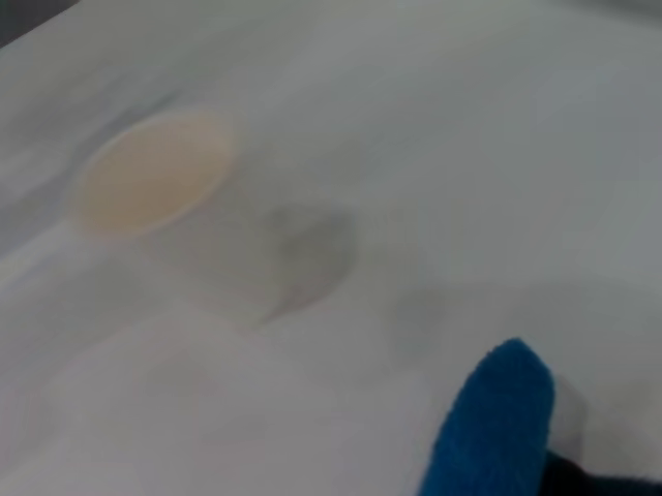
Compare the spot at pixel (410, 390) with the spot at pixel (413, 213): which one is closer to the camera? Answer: The spot at pixel (410, 390)
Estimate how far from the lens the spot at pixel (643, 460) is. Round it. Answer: 21 centimetres
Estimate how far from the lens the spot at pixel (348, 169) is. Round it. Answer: 35 centimetres
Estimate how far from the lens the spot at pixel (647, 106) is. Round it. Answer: 32 centimetres
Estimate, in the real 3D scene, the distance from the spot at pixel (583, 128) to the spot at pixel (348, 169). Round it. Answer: 12 centimetres
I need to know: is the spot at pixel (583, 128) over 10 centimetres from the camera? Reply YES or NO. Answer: YES
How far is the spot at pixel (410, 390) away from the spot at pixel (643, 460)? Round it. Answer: 9 centimetres
